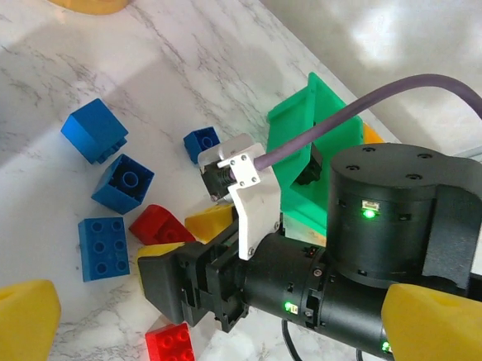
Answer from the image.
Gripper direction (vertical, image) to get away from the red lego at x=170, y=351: up.
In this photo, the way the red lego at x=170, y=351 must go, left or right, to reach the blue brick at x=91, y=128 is left.
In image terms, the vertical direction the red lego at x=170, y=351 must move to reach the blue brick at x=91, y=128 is up.
